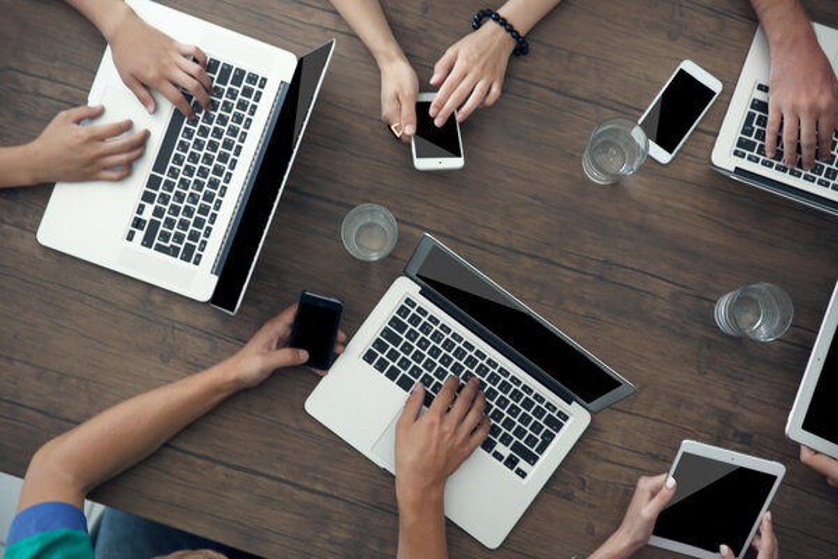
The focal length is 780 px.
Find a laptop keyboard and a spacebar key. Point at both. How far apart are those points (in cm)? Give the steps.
Laptop keyboard: at (462, 359), depth ≈ 97.8 cm
Spacebar key: at (169, 143), depth ≈ 95.1 cm
Offset across the image ≈ 44.6 cm
Depth offset = 97.8 − 95.1 = 2.7 cm
Total distance = √(offset across the image² + depth offset²) = √(44.6² + 2.7²) = 44.7 cm
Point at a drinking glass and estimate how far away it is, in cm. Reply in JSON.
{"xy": [756, 312], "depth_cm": 99.8}
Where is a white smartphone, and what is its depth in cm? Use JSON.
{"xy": [679, 109], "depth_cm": 100.3}
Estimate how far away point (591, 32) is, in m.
1.011
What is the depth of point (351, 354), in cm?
96.4
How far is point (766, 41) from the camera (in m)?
1.002
